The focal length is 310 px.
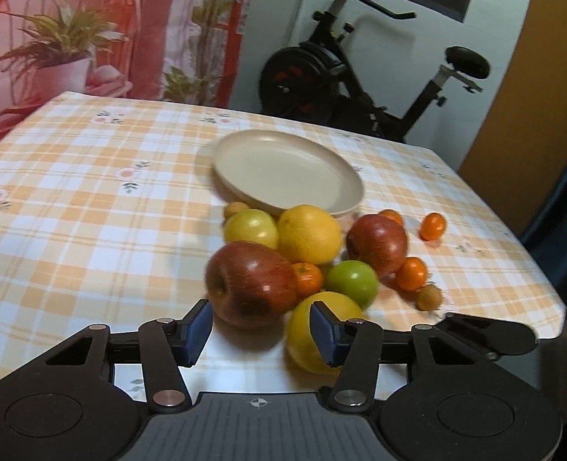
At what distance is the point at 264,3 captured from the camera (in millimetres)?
1301

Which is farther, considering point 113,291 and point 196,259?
point 196,259

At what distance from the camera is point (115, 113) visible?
44.0 cm

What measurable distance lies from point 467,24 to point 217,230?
155.2 cm

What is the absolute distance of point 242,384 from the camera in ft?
0.626

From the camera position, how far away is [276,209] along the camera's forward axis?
308 mm

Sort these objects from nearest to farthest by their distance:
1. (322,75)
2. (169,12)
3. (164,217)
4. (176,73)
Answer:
(164,217) < (169,12) < (176,73) < (322,75)

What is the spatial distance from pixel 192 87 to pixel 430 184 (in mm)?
785

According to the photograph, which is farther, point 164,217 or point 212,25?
point 212,25

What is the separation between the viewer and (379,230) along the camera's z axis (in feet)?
0.875

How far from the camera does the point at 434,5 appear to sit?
3.755ft

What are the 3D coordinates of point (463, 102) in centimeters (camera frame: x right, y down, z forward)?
(88.6, -61.3, 121.8)

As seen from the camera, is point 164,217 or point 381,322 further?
point 164,217

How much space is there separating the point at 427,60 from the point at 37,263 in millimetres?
1639

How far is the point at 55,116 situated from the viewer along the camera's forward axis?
39.3cm

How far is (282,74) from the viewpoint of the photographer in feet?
4.705

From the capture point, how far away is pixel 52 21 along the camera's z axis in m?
0.372

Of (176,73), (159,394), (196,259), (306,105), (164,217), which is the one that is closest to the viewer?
(159,394)

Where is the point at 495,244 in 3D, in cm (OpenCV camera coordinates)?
(36.9, 2.3, 44.1)

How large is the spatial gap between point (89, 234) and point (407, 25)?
1628 millimetres

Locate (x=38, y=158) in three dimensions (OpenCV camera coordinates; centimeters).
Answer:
(-31.7, -9.7, 30.1)

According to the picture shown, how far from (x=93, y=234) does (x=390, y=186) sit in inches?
16.70

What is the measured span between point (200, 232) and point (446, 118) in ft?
4.805
